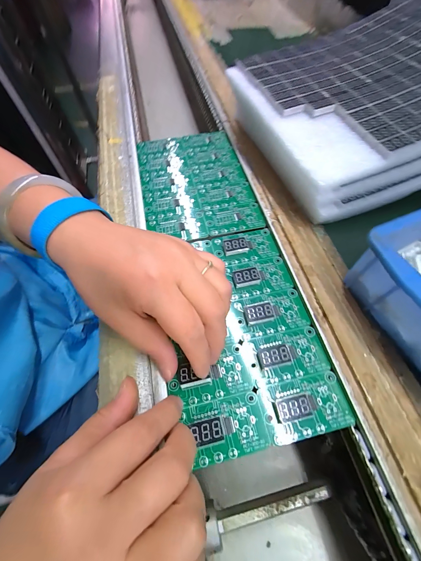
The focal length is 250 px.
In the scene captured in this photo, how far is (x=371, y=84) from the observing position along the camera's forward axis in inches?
9.70

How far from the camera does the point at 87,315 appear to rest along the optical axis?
399mm

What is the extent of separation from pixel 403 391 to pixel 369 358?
28 mm

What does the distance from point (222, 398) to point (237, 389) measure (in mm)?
13

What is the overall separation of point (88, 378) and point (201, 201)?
281 mm

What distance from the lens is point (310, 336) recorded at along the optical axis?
203 mm

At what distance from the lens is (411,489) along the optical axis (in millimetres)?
148

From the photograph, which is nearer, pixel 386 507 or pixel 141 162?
pixel 386 507

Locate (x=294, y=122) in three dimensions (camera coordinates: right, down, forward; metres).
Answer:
(0.081, -0.152, 0.239)

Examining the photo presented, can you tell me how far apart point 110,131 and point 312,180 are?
285mm

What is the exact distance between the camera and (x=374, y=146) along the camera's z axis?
8.21 inches

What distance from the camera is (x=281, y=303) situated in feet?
0.71

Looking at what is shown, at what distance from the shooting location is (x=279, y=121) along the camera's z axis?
0.797 feet

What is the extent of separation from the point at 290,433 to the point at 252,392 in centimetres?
3.5

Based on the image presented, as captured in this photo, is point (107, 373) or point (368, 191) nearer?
point (107, 373)

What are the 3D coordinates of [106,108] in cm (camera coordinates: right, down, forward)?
(-15.7, -25.9, 37.3)

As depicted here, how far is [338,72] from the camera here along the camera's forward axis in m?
0.26

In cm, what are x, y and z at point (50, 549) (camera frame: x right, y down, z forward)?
(-6.6, 11.1, 10.2)

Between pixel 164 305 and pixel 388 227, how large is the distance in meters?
0.15

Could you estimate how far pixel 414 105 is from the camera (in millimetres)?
220

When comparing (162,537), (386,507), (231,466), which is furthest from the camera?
(231,466)

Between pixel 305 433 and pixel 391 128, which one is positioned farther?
pixel 391 128

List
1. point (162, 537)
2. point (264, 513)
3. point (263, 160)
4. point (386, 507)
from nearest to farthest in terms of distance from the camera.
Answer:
1. point (162, 537)
2. point (386, 507)
3. point (264, 513)
4. point (263, 160)
